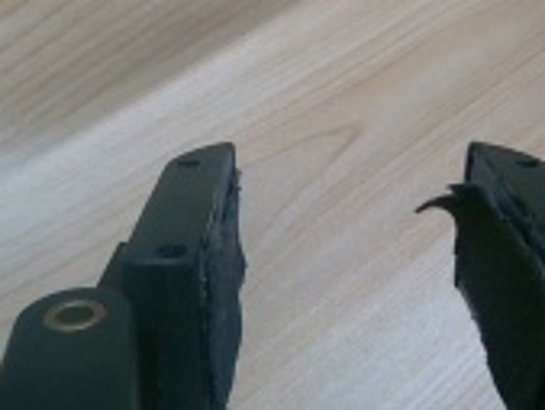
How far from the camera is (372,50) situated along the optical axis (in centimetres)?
22.5

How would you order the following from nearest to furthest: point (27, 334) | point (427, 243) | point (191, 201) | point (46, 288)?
1. point (27, 334)
2. point (191, 201)
3. point (46, 288)
4. point (427, 243)

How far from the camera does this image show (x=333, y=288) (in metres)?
0.200

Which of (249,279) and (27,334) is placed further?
(249,279)

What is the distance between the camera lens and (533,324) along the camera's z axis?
83 millimetres

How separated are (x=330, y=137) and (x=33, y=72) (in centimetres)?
8.7

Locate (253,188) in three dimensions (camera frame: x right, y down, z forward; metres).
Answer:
(-0.005, -0.005, 0.203)

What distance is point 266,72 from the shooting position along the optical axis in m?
0.214

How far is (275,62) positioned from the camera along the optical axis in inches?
8.49

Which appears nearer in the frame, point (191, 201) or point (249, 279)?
point (191, 201)

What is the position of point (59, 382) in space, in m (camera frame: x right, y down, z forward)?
(-0.020, 0.017, 0.066)

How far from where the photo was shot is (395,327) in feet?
0.661

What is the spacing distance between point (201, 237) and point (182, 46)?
0.137 metres

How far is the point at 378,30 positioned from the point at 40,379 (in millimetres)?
186

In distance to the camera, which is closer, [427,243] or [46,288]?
[46,288]

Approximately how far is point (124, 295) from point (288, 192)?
5.04 inches

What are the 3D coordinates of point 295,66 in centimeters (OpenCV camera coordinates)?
(0.7, -4.3, 21.7)

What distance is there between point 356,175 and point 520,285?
12.6cm

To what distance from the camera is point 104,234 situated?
0.189 m

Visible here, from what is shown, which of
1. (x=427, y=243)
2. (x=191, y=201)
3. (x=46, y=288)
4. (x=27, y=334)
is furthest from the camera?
(x=427, y=243)

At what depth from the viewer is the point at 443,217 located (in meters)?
0.215

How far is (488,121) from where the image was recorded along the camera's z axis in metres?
0.229

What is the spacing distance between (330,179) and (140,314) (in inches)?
5.32
